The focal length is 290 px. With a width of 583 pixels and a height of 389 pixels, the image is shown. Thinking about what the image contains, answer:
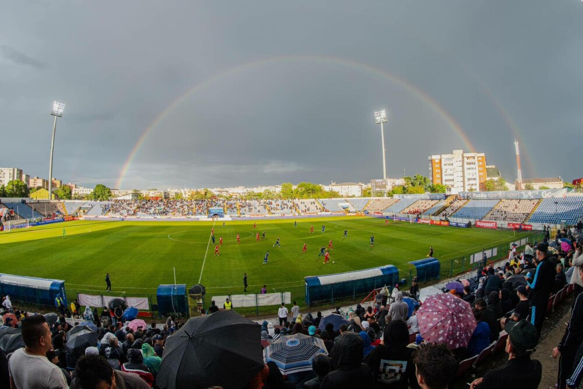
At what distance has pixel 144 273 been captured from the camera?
23.1 metres

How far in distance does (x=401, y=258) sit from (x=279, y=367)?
79.0 feet

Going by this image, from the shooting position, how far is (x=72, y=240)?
1518 inches

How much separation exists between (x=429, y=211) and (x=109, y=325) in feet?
219

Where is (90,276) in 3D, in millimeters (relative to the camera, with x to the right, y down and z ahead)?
(-15723, 6371, 22406)

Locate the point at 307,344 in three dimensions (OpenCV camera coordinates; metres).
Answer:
(0.32, 3.02, 5.79)

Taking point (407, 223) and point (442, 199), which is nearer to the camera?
point (407, 223)

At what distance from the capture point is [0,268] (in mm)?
25438

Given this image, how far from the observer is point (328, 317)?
9773mm

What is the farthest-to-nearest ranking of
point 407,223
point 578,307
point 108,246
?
point 407,223, point 108,246, point 578,307

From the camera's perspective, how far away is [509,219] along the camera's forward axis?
48.5m

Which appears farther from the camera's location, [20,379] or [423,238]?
[423,238]

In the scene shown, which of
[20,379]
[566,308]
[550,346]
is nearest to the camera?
[20,379]

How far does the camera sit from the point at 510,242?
2922 centimetres

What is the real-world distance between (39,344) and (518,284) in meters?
13.0

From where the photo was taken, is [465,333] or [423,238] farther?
[423,238]

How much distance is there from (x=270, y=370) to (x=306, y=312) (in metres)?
13.3

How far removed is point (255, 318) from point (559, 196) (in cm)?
5963

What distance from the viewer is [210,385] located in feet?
11.3

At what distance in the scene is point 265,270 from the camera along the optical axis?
926 inches

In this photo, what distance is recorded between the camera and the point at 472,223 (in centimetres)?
4975

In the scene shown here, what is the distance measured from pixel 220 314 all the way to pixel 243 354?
2.78 feet

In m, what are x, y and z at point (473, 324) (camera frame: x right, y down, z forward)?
(3.30, 2.35, 5.20)
